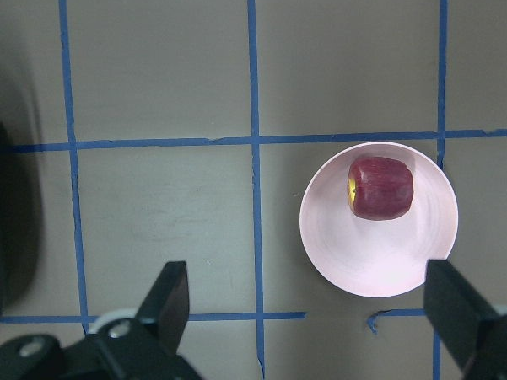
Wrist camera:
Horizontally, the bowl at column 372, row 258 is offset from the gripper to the right.
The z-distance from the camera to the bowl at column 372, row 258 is 20 inches.
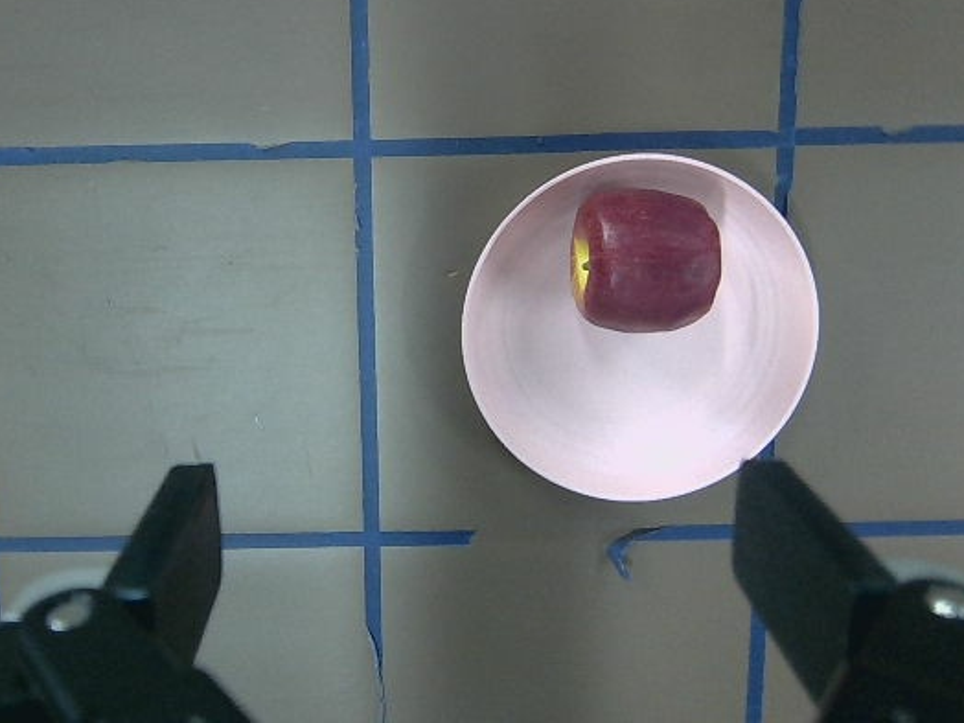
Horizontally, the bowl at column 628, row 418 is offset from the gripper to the right.
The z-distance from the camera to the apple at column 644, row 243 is 16 inches.
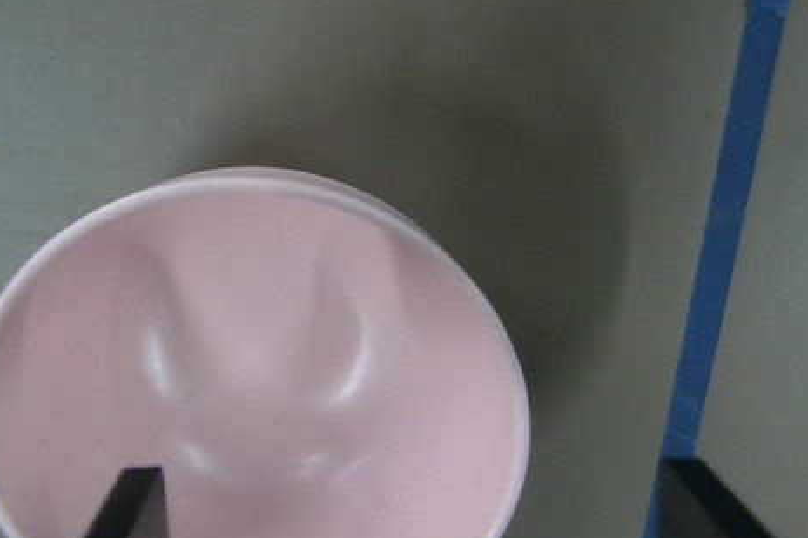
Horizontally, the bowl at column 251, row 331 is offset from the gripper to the left.
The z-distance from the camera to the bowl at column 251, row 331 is 9 inches.
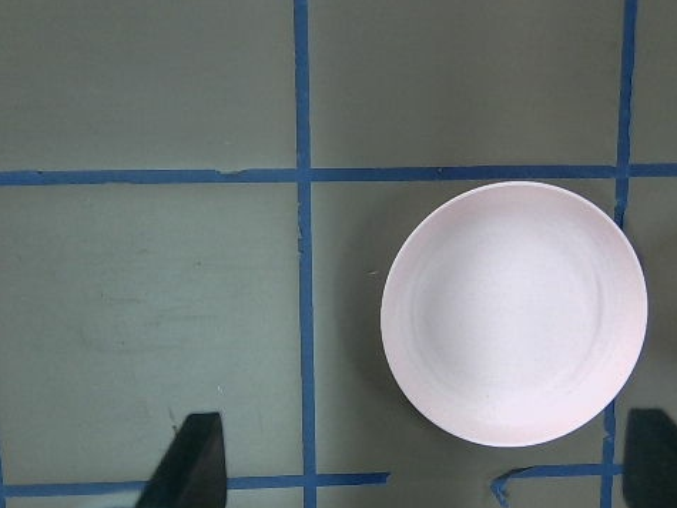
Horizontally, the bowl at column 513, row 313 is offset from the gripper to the right.
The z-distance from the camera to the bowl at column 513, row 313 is 20 inches.
